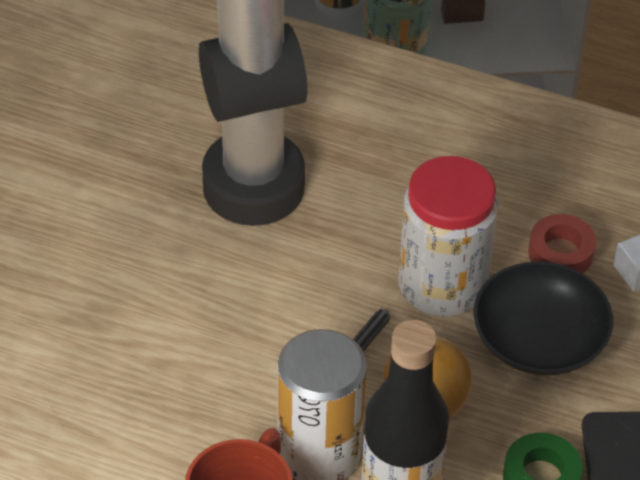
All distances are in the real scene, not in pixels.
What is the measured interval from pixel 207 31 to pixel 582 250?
42.6cm

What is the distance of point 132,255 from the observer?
69.61 inches

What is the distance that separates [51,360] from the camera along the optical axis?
1696 millimetres

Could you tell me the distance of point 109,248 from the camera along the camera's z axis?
1773mm

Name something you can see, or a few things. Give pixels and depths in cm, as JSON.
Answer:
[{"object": "can", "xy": [321, 404], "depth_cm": 153.5}, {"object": "jar", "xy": [447, 235], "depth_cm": 164.8}]

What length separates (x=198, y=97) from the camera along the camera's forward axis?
1.887m

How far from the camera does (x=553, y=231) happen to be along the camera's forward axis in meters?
1.779

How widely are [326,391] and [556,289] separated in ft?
0.953

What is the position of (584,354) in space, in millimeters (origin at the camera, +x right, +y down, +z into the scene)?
(215, 93, 1697)

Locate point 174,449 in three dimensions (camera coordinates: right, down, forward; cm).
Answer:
(-11.5, 16.5, 164.3)

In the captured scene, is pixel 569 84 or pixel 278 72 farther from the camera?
pixel 569 84

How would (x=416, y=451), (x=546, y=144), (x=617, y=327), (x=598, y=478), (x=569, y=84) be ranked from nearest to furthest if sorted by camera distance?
1. (x=416, y=451)
2. (x=598, y=478)
3. (x=617, y=327)
4. (x=546, y=144)
5. (x=569, y=84)

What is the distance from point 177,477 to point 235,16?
363 mm

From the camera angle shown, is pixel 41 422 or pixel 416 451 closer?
pixel 416 451

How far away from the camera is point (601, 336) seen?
170.0cm

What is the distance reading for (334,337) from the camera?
1.564 metres

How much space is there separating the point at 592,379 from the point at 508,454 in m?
0.116

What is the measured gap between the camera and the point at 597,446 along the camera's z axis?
1.642m
